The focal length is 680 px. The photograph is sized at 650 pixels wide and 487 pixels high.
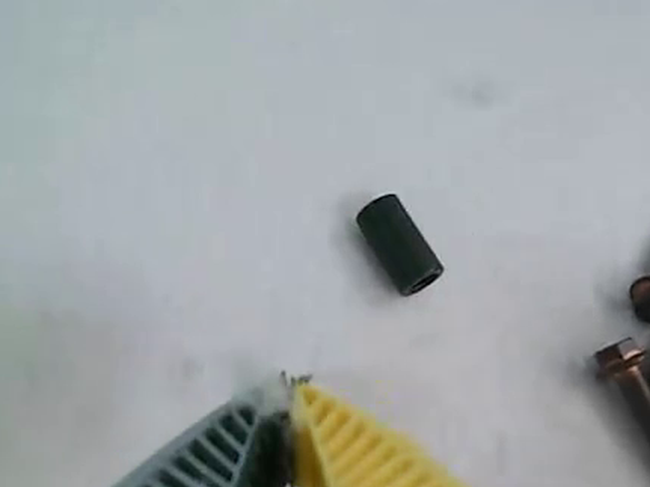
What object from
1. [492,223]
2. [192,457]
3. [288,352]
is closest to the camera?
[192,457]

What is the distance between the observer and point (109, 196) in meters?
0.254

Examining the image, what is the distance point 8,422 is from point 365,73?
0.198 m

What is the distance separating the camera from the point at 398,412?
233 millimetres

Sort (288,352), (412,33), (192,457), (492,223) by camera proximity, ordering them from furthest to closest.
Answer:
(412,33)
(492,223)
(288,352)
(192,457)

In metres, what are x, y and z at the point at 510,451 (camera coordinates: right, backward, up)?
(0.064, -0.233, -0.072)

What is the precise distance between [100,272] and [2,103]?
83mm

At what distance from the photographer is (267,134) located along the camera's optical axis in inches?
10.98

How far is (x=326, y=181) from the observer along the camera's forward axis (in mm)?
273

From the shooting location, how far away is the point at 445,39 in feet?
1.050

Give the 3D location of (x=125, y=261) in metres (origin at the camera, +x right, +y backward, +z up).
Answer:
(-0.071, -0.242, -0.006)

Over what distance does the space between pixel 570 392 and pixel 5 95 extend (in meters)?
0.242

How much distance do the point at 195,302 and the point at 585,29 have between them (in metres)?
0.237

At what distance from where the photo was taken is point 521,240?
0.274 m

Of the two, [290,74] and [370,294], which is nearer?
[370,294]

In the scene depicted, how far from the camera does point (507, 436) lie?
0.235 meters

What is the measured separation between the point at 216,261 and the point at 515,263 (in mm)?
117

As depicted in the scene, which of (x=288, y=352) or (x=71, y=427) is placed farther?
(x=288, y=352)

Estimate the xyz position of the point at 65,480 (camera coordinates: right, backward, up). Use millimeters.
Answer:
(-78, -205, -72)

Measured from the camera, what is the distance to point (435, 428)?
0.232m

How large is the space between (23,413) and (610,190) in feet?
0.799

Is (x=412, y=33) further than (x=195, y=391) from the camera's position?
Yes

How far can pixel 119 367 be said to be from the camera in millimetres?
224
